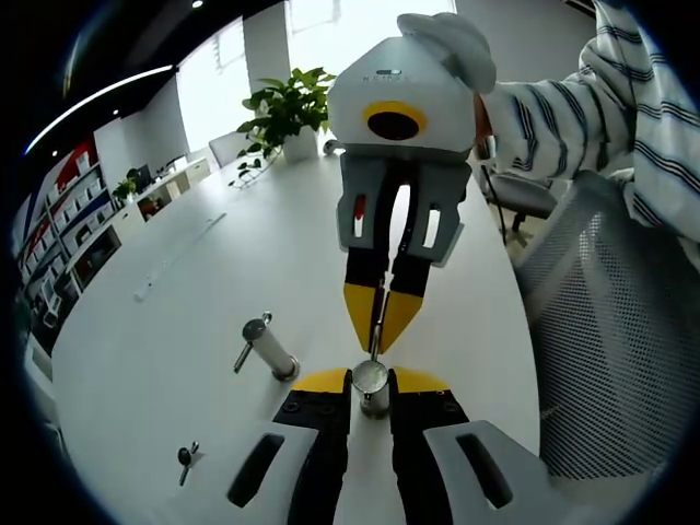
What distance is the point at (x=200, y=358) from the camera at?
approx. 18.9 cm
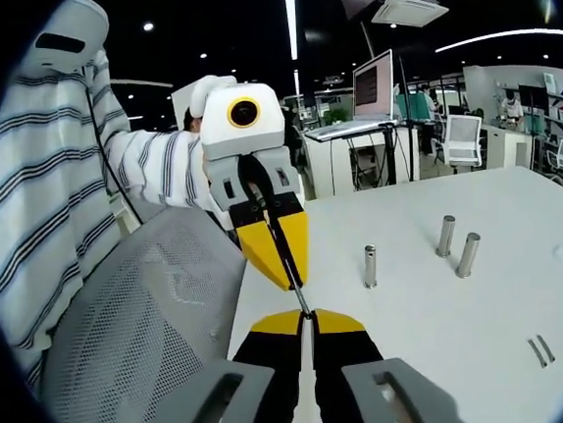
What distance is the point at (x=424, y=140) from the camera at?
approx. 278.7 cm
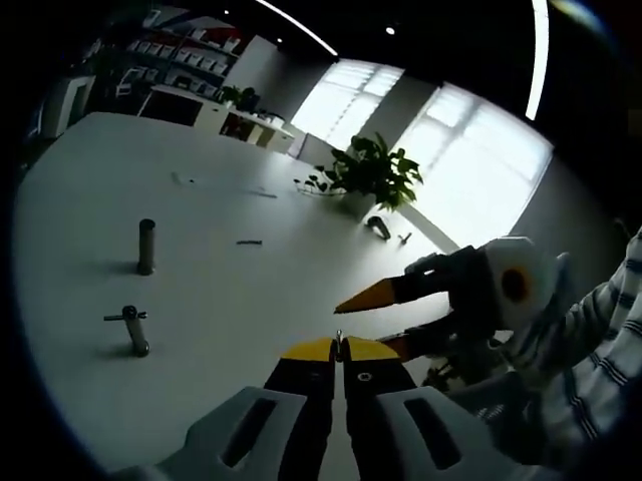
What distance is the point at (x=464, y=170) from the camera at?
approx. 202.7 cm
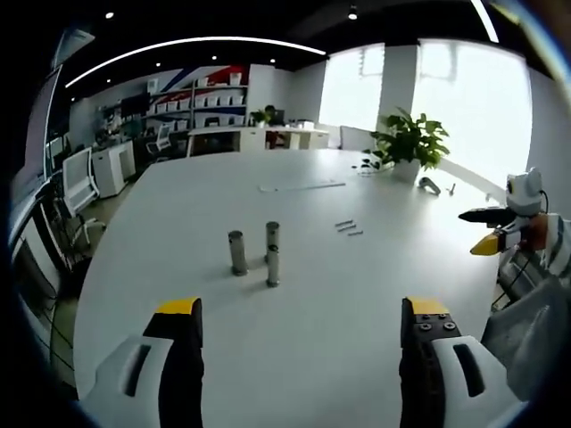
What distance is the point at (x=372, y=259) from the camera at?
approx. 31.0 cm
